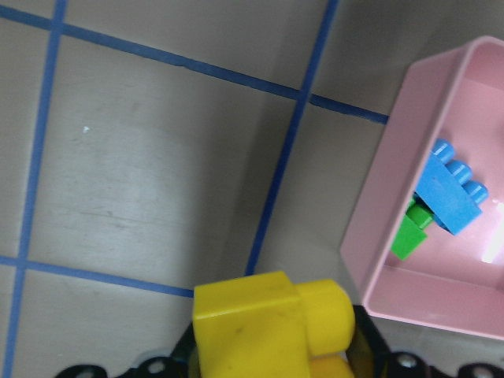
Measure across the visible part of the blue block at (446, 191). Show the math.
True size ~ 3.9 cm
Edge pixels: (428, 206), (458, 182)
Apparent size = sqrt((458 - 428)**2 + (206 - 182)**2) = 38 px
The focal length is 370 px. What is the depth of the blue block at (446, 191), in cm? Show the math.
Distance from the camera = focal length * true size / apparent size = 370 * 3.9 / 38 = 38.0 cm
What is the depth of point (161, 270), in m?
0.405
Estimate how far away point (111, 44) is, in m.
0.341
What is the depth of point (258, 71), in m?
0.359
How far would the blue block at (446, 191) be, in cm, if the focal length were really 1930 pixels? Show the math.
Distance from the camera = focal length * true size / apparent size = 1930 * 3.9 / 38 = 198.1 cm
